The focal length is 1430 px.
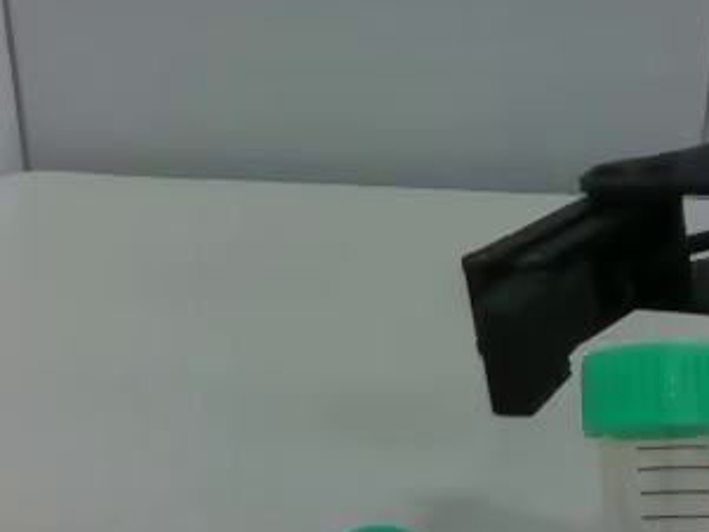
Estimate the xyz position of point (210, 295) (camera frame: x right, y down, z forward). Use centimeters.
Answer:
(-6.6, 1.4, 65.8)

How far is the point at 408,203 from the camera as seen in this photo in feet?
2.479

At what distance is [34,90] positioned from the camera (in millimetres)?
793

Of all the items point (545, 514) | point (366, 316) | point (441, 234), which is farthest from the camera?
point (441, 234)

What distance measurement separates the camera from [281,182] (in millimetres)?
781

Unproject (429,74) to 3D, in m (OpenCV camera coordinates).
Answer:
(0.040, -0.102, 0.768)

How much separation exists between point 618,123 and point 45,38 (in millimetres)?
310

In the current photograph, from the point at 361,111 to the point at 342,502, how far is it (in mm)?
317

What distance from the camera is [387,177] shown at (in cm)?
79.6

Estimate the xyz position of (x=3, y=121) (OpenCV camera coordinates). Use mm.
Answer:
(-191, -79, 784)

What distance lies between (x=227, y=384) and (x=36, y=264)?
0.492 ft

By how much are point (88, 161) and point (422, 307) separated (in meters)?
0.252

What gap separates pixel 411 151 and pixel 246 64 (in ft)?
0.331

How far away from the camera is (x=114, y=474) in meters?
0.526

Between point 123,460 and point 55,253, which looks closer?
point 123,460

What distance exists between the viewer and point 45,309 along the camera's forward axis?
0.643 metres

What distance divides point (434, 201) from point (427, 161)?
1.49 inches

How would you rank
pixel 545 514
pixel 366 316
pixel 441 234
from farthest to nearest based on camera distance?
pixel 441 234
pixel 366 316
pixel 545 514

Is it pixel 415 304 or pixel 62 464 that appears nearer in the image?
pixel 62 464

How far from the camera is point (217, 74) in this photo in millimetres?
779

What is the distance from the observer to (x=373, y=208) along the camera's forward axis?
753mm

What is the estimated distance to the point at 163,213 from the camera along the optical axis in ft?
2.439

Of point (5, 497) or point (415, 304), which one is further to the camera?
point (415, 304)
